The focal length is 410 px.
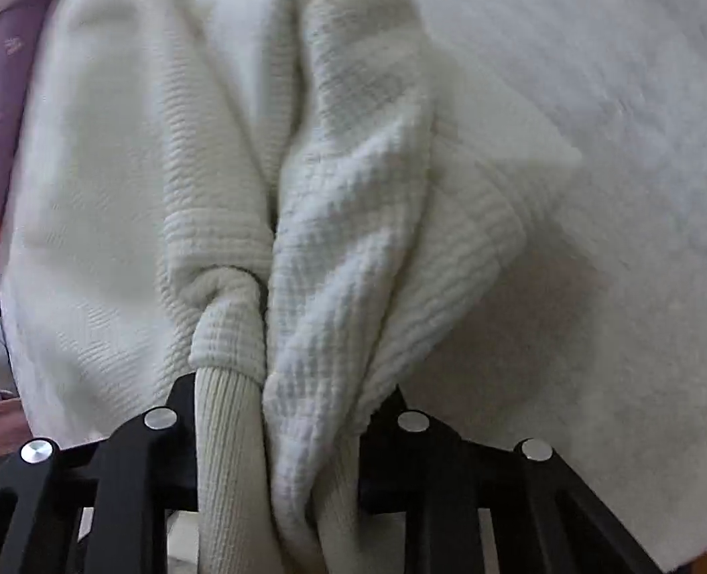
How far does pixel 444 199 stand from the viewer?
0.079 meters

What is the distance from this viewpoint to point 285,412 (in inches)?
3.15

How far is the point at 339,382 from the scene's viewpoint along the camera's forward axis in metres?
0.078

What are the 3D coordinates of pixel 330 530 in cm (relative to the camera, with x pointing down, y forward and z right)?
(5.2, 7.7, -0.3)

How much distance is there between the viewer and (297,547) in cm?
7.7

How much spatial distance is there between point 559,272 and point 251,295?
0.301 ft

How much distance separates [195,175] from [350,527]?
0.090m

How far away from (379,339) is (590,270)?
0.077 m

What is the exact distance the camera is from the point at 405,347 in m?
0.080

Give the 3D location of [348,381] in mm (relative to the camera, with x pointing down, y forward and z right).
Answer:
(18, 79, -1)

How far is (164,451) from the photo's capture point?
0.238 ft

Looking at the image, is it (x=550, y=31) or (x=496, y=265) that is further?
(x=550, y=31)

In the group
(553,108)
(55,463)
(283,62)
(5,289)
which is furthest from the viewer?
(5,289)

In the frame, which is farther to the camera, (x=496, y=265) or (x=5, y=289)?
(x=5, y=289)

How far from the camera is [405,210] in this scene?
0.077 meters

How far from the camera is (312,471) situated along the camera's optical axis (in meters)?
0.077

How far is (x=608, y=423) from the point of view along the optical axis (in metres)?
0.113

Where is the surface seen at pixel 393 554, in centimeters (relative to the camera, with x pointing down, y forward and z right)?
(6.6, 8.6, 1.3)

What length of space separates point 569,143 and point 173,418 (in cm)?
13.1

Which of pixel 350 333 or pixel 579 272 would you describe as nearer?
pixel 350 333

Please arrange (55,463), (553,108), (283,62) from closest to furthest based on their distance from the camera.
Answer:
(55,463) → (283,62) → (553,108)

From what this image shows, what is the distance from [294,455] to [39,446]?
5.4 centimetres
